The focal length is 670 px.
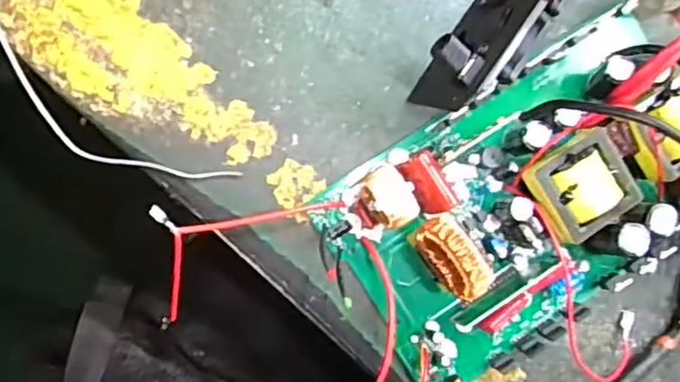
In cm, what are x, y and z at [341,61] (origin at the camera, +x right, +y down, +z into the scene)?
(0.1, -6.7, 35.5)

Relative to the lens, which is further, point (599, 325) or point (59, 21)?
point (599, 325)

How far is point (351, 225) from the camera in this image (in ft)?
1.140

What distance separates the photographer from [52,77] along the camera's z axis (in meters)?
0.330

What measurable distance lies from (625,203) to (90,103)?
272 millimetres

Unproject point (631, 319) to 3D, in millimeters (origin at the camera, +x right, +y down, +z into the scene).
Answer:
(160, 71, 369)

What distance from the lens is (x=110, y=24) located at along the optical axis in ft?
1.102

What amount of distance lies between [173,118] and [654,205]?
9.69 inches

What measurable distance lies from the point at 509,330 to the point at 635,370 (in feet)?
0.242

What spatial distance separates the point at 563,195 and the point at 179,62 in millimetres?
203

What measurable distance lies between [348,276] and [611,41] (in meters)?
0.199

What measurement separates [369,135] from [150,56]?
0.118 m

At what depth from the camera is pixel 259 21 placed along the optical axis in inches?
13.69

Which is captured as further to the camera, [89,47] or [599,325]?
[599,325]

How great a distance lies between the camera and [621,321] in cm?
37.2

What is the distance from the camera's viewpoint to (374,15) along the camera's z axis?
0.357 m

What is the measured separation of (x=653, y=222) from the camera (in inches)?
13.43

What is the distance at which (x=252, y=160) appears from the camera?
0.346 metres

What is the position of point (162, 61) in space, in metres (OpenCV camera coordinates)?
(-0.089, -0.065, 0.339)

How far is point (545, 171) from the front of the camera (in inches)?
13.36
